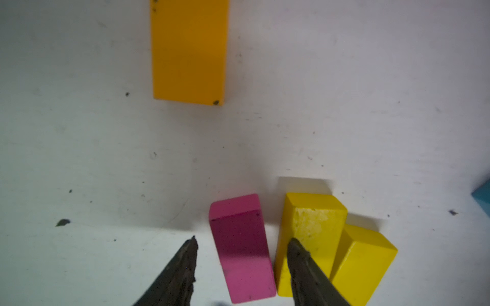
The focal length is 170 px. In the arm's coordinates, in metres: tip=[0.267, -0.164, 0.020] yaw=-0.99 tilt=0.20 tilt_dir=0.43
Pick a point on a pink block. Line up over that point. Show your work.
Pink block: at (235, 215)
Going straight down, the gripper lands at: (242, 245)
Error right in the image ≈ -0.003 m
Error up in the image ≈ 0.019 m
Image right, in the arm's axes = (cos(yaw), sin(yaw)) = (cos(-0.99), sin(-0.99)) = (0.549, -0.836)
Image up, in the arm's axes = (-sin(yaw), cos(yaw)) = (0.836, 0.549)
Move = error right · image right + error up · image up = -0.003 · (0.549, -0.836) + 0.019 · (0.836, 0.549) = (0.014, 0.013) m
New position = tip + move = (0.267, -0.164) + (0.014, 0.013) = (0.281, -0.151) m
Distance to move = √(0.014² + 0.013²) = 0.019 m
Lined up before moving (within 0.02 m)? 0.019 < 0.02, so yes
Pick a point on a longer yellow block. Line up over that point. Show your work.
Longer yellow block: at (189, 23)
Going straight down, the gripper lands at: (242, 245)
Error right in the image ≈ -0.020 m
Error up in the image ≈ 0.101 m
Image right, in the arm's axes = (cos(yaw), sin(yaw)) = (cos(-0.99), sin(-0.99)) = (0.549, -0.836)
Image up, in the arm's axes = (-sin(yaw), cos(yaw)) = (0.836, 0.549)
Move = error right · image right + error up · image up = -0.020 · (0.549, -0.836) + 0.101 · (0.836, 0.549) = (0.073, 0.072) m
New position = tip + move = (0.267, -0.164) + (0.073, 0.072) = (0.340, -0.092) m
Distance to move = √(0.073² + 0.072²) = 0.103 m
Lined up before moving (within 0.02 m)? 0.103 ≥ 0.02, so no
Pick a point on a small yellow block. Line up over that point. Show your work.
Small yellow block: at (366, 253)
Going straight down, the gripper lands at: (242, 245)
Error right in the image ≈ 0.073 m
Error up in the image ≈ -0.007 m
Image right, in the arm's axes = (cos(yaw), sin(yaw)) = (cos(-0.99), sin(-0.99)) = (0.549, -0.836)
Image up, in the arm's axes = (-sin(yaw), cos(yaw)) = (0.836, 0.549)
Move = error right · image right + error up · image up = 0.073 · (0.549, -0.836) + (-0.007) · (0.836, 0.549) = (0.034, -0.065) m
New position = tip + move = (0.267, -0.164) + (0.034, -0.065) = (0.301, -0.229) m
Distance to move = √(0.034² + (-0.065)²) = 0.073 m
Lined up before moving (within 0.02 m)? 0.073 ≥ 0.02, so no
